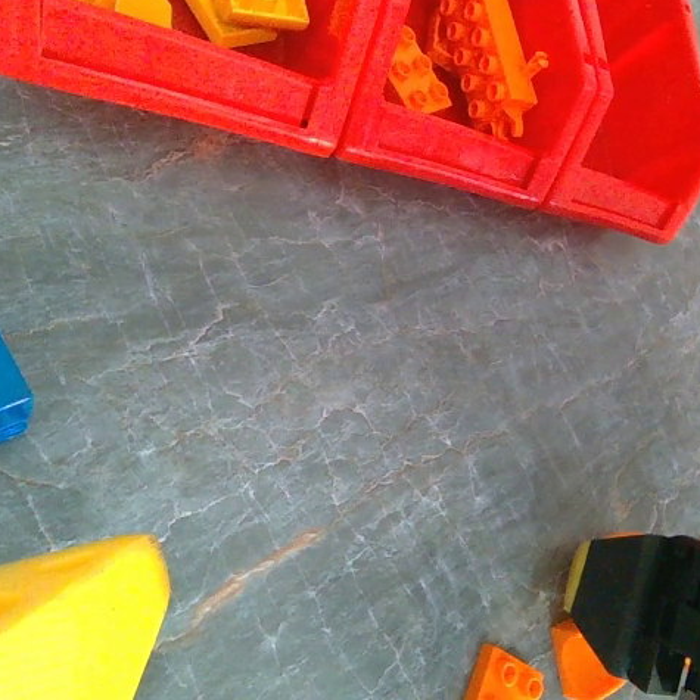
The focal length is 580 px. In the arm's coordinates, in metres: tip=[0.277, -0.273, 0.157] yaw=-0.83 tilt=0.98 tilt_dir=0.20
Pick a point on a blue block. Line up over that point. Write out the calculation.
Blue block: at (0, 391)
Going straight down, the gripper lands at: (200, 556)
Offset right in the picture: about -0.067 m
Offset up in the picture: about 0.042 m
Picture right, in the arm's axes = (cos(yaw), sin(yaw)) = (cos(-0.83), sin(-0.83)) = (0.675, -0.738)
Picture up, in the arm's axes = (-sin(yaw), cos(yaw)) = (0.738, 0.675)
Move = offset right * picture right + offset up * picture up = -0.067 * (0.675, -0.738) + 0.042 * (0.738, 0.675) = (-0.014, 0.078) m
Goal = tip + move = (0.277, -0.273) + (-0.014, 0.078) = (0.263, -0.195) m
Length of the move = sqrt((-0.014)^2 + 0.078^2) = 0.079 m
Lined up before the move (within 0.02 m)? 0.079 >= 0.02, so no
